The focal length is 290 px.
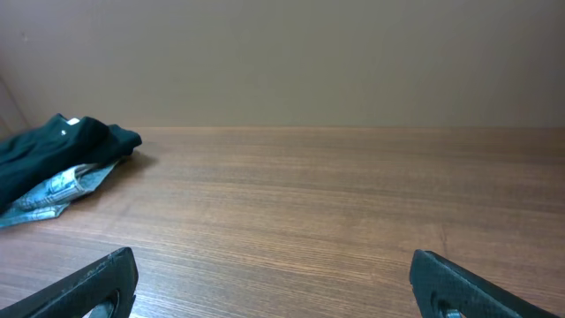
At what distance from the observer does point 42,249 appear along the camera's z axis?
1.254 feet

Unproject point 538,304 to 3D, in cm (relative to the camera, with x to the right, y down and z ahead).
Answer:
(22.6, 12.8, 24.9)

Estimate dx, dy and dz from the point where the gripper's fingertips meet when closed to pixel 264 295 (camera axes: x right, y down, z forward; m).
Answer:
(-0.015, 0.103, 0.192)

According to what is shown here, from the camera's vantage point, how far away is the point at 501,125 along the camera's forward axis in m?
0.533

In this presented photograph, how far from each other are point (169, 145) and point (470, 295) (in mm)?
643

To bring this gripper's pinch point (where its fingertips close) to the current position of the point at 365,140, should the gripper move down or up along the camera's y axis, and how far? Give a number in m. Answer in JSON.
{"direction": "up", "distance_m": 0.068}

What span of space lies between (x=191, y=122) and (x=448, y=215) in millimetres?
588

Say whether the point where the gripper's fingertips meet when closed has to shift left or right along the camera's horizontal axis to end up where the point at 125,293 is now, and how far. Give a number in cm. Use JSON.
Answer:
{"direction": "left", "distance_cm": 4.7}

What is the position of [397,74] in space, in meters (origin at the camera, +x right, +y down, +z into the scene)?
(0.221, -0.156, 0.535)

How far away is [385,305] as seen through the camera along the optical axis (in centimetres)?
26.4

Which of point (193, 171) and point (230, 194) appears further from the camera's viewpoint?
point (193, 171)

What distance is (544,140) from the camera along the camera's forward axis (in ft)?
1.553

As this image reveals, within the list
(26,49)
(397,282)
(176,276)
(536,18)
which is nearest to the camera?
(397,282)

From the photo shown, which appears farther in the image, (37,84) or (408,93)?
(37,84)

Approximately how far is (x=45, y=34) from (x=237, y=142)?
0.557 meters

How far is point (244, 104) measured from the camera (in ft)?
2.143

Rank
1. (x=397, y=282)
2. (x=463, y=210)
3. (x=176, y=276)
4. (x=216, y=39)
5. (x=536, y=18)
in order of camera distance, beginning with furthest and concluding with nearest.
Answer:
(x=216, y=39)
(x=536, y=18)
(x=463, y=210)
(x=176, y=276)
(x=397, y=282)

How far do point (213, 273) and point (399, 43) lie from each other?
1.565ft

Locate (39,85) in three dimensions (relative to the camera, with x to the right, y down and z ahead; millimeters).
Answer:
(-670, -203, 789)

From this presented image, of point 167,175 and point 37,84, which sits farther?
point 37,84

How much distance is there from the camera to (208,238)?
1.198 feet

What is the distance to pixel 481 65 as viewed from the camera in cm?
49.1

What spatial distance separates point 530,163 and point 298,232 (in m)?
0.368

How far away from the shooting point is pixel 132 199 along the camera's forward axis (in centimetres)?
46.5

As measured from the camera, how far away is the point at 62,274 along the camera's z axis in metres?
0.341

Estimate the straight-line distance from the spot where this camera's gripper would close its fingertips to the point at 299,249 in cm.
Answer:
25.0

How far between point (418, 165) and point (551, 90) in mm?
273
